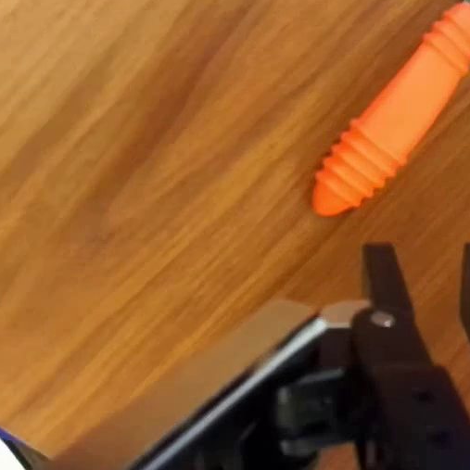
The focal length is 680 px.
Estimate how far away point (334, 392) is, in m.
0.119
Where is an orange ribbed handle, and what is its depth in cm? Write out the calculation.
Position in the image: (370, 153)
Opposite edges: (379, 96), (424, 134)
Apparent size = √((424 − 379)² + (134 − 96)²) = 59 px
Real size ≈ 2.0 cm
Distance from the camera = focal length × real size / apparent size = 680 × 2.0 / 59 = 23.1 cm
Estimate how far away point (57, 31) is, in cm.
20.6
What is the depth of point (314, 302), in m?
0.248
